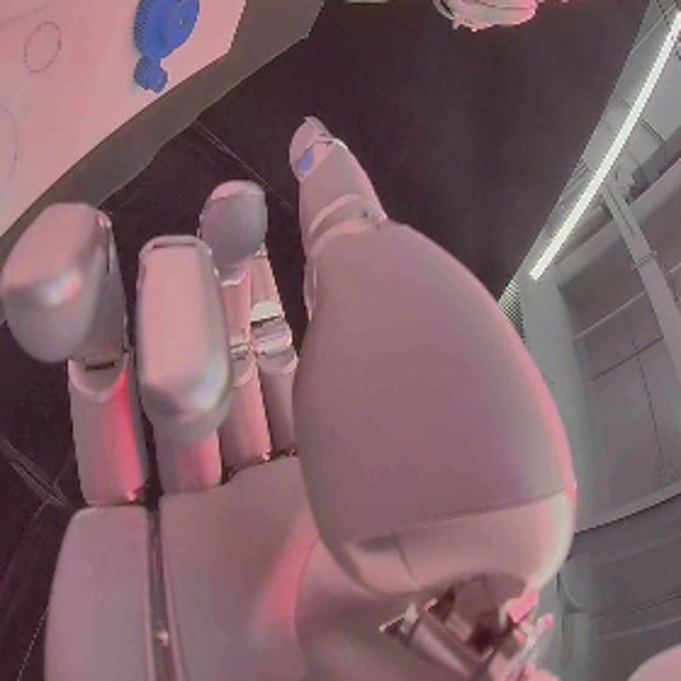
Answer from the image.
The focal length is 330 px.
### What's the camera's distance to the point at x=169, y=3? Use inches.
5.8in

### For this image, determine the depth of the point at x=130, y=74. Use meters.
0.176m

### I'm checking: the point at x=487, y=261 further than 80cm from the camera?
yes

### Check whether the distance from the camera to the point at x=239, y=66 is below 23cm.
no

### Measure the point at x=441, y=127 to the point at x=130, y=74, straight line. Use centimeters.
100.6cm

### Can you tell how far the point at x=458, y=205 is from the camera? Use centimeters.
111.0cm

